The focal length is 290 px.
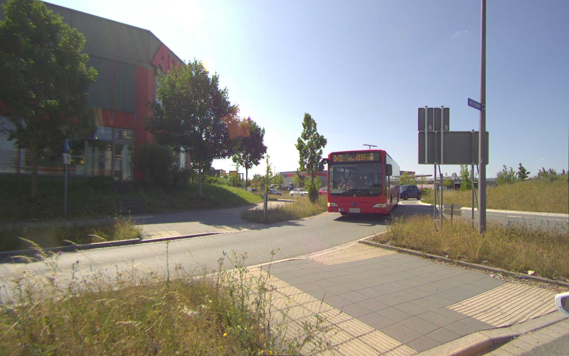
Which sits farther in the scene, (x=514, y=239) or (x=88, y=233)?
(x=88, y=233)

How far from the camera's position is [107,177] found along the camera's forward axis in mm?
18368

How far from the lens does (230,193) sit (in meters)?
21.5

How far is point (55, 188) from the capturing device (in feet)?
50.3

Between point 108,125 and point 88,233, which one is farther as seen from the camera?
point 108,125

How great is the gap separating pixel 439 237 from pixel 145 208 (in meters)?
12.8

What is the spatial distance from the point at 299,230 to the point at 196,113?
30.9ft

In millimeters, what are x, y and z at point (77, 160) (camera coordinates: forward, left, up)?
(20173, 14445, 1330)

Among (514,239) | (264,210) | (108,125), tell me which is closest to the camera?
(514,239)

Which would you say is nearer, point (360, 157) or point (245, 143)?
point (360, 157)

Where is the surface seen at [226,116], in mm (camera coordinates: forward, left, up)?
(17380, 3587, 3624)

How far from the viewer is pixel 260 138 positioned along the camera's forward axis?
104 feet

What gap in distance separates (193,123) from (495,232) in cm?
1414

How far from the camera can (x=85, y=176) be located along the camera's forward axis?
1922 centimetres

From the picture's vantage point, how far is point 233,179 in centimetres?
5245

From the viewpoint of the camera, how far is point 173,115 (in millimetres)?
15436

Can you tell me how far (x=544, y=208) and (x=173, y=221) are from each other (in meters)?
16.8

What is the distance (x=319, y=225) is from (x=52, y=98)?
1507 cm

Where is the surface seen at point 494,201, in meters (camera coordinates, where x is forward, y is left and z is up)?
(16.16, -11.52, -1.12)

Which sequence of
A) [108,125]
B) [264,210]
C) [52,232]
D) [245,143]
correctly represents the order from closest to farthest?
1. [52,232]
2. [264,210]
3. [108,125]
4. [245,143]

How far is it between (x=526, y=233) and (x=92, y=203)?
1593 cm

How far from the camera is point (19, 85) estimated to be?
1178 centimetres

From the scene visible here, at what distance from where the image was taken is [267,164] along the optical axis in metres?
43.7
